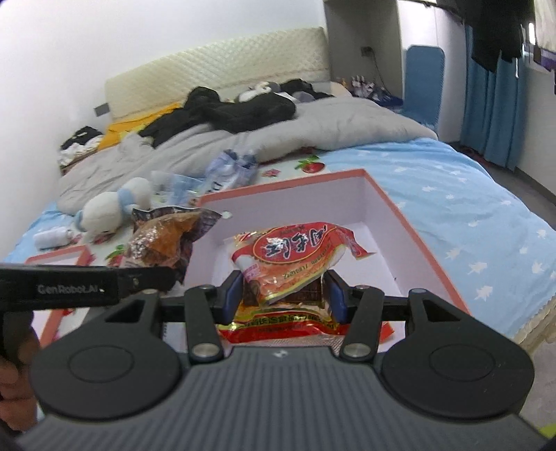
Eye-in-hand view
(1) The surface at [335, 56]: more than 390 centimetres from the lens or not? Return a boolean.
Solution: false
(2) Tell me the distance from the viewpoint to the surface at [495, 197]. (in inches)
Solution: around 19.1 inches
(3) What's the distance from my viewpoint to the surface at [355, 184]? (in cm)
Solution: around 45.7 centimetres
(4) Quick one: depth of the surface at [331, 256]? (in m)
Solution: around 0.132 metres
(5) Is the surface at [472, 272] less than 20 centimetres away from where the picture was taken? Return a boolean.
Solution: false
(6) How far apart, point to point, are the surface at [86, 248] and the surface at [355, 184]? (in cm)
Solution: around 66.1 centimetres
